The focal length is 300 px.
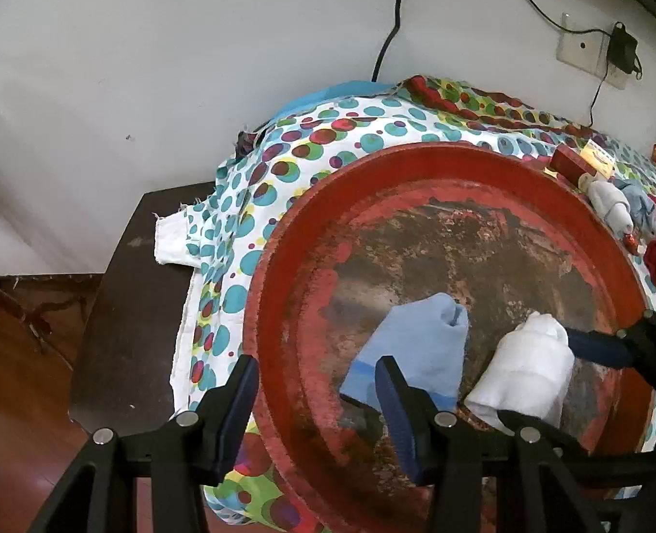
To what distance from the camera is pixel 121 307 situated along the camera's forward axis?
1.300 feet

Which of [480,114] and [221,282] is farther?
[480,114]

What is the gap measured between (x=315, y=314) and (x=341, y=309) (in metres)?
0.018

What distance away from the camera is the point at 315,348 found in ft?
0.632

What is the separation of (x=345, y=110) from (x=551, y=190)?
0.789 feet

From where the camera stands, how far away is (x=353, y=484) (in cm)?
14.0

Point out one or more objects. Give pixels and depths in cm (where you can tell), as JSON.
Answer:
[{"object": "socket", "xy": [583, 45]}, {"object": "dark wooden side table", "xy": [128, 311], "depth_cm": 39.1}, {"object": "dotted cloth", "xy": [244, 190]}, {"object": "white sock", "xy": [529, 374], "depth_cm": 12.7}, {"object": "blue sock", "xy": [418, 345], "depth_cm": 14.8}]

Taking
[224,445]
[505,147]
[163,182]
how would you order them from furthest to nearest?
1. [163,182]
2. [505,147]
3. [224,445]

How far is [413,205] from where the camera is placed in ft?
0.838

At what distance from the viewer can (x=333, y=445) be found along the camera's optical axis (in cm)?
15.6

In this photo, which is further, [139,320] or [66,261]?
[66,261]

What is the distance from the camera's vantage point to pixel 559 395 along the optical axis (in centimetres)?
11.4

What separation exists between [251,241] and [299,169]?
88 mm

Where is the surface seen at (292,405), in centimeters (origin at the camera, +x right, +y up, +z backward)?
(-2.2, -8.7, -16.9)

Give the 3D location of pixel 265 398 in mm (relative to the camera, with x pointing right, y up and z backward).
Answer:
(-32, -68, -140)

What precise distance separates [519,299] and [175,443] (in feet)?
0.773

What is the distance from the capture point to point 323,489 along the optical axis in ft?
0.397

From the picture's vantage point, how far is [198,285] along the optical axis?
0.397 metres
